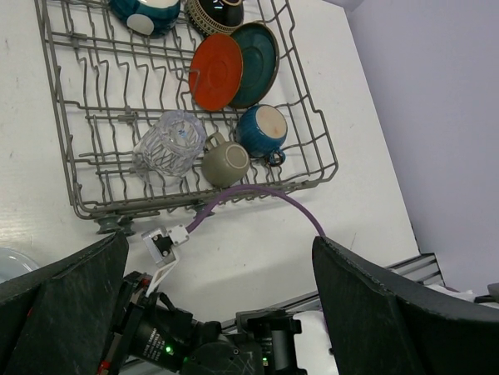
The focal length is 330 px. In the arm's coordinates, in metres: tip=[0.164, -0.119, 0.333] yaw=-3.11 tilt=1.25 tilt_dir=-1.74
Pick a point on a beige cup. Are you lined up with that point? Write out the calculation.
Beige cup: pixel (226, 160)
Where the gripper would land if it went straight down: (95, 282)
Gap right in the image ≈ 0.149 m
Gap up in the image ≈ 0.181 m
Image right, in the arm's axes = (cos(yaw), sin(yaw)) = (cos(-3.11), sin(-3.11)) = (-1.000, -0.032)
Image up, in the arm's axes = (-sin(yaw), cos(yaw)) = (0.032, -1.000)
Move = gap right · image right + gap up · image up = 0.149 · (-1.000, -0.032) + 0.181 · (0.032, -1.000) = (-0.143, -0.186) m
Goal = tip + move = (0.164, -0.119) + (-0.143, -0.186) = (0.021, -0.305) m
Distance to move = √((-0.143)² + (-0.186)²) = 0.235 m
Lined up (within 0.02 m)? 0.235 ≥ 0.02, so no
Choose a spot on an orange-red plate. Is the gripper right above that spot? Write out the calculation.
Orange-red plate: pixel (217, 60)
Where the gripper would land if it went straight down: (95, 282)
Gap right in the image ≈ 0.121 m
Gap up in the image ≈ 0.345 m
Image right, in the arm's axes = (cos(yaw), sin(yaw)) = (cos(-3.11), sin(-3.11)) = (-1.000, -0.032)
Image up, in the arm's axes = (-sin(yaw), cos(yaw)) = (0.032, -1.000)
Move = gap right · image right + gap up · image up = 0.121 · (-1.000, -0.032) + 0.345 · (0.032, -1.000) = (-0.110, -0.349) m
Goal = tip + move = (0.164, -0.119) + (-0.110, -0.349) = (0.054, -0.468) m
Distance to move = √((-0.110)² + (-0.349)²) = 0.366 m
Lined up (within 0.02 m)? 0.366 ≥ 0.02, so no
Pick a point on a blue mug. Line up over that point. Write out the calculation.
Blue mug: pixel (261, 128)
Where the gripper would land if it went straight down: (95, 282)
Gap right in the image ≈ 0.206 m
Gap up in the image ≈ 0.249 m
Image right, in the arm's axes = (cos(yaw), sin(yaw)) = (cos(-3.11), sin(-3.11)) = (-1.000, -0.032)
Image up, in the arm's axes = (-sin(yaw), cos(yaw)) = (0.032, -1.000)
Move = gap right · image right + gap up · image up = 0.206 · (-1.000, -0.032) + 0.249 · (0.032, -1.000) = (-0.198, -0.256) m
Goal = tip + move = (0.164, -0.119) + (-0.198, -0.256) = (-0.034, -0.375) m
Distance to move = √((-0.198)² + (-0.256)²) = 0.324 m
Already lined up (within 0.02 m)? 0.324 ≥ 0.02, so no
